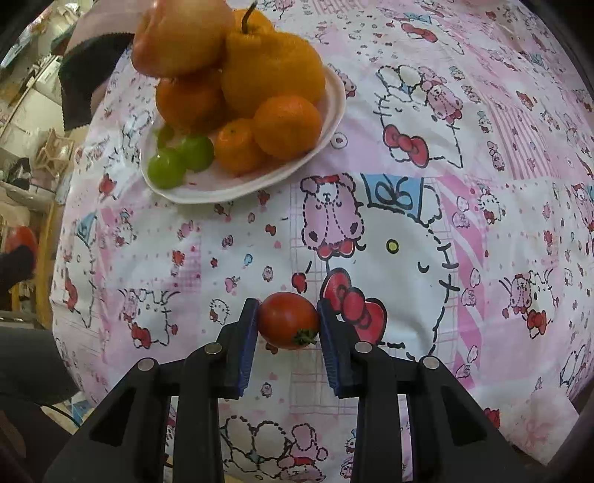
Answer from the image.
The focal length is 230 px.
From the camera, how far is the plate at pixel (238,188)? Roughly 14.9cm.
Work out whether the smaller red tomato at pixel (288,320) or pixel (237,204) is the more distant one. That's pixel (237,204).
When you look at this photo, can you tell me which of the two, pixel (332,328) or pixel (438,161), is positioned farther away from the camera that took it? It would be pixel (438,161).
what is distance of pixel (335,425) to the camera 11.8cm from the camera.
